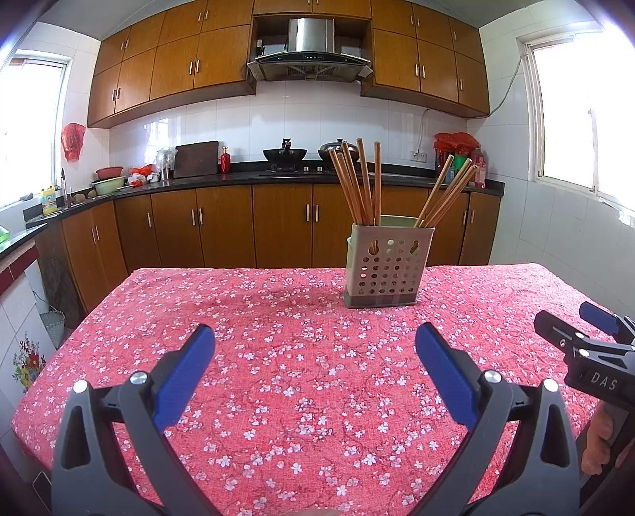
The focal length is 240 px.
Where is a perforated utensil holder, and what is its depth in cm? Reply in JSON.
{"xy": [387, 258], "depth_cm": 36.8}
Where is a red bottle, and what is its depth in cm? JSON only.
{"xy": [226, 160], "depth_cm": 178.0}
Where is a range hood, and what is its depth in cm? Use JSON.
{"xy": [312, 58], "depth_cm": 122.9}
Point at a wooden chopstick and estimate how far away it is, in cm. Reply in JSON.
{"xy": [367, 189], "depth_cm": 30.4}
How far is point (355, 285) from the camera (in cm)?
38.3
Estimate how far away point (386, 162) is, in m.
1.96
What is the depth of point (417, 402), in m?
0.22
